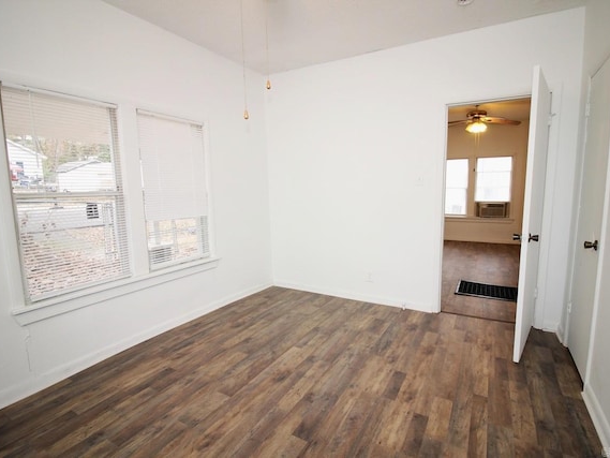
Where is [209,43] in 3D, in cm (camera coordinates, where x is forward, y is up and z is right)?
(322, 191, -98)

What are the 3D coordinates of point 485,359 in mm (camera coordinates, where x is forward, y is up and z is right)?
(2486, -1062, 1464)

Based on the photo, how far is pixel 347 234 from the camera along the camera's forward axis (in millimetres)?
3904

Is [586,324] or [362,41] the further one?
[362,41]

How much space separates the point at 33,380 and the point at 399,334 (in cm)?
292

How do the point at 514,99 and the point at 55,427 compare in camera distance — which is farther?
the point at 514,99

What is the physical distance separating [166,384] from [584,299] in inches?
123

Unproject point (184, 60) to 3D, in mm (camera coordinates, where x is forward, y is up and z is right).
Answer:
(3144, 1690, -1203)

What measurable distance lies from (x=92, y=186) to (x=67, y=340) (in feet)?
3.97

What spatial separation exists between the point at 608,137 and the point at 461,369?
1.86 m

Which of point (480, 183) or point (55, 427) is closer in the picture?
point (55, 427)

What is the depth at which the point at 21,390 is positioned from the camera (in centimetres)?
219

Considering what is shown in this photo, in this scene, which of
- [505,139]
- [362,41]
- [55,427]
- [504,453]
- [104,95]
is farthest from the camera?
[505,139]

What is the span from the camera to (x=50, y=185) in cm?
229

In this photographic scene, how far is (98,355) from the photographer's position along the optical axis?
2599 millimetres

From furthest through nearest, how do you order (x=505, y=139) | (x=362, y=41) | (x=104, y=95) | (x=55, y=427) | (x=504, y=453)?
1. (x=505, y=139)
2. (x=362, y=41)
3. (x=104, y=95)
4. (x=55, y=427)
5. (x=504, y=453)

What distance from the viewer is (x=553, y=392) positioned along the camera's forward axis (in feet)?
6.76

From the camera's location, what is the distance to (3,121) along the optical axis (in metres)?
2.07

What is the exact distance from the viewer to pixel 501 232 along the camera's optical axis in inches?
282

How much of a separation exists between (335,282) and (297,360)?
162cm

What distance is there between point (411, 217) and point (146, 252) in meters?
2.73

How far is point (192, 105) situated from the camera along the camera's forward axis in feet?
10.7

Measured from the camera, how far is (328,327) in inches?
124
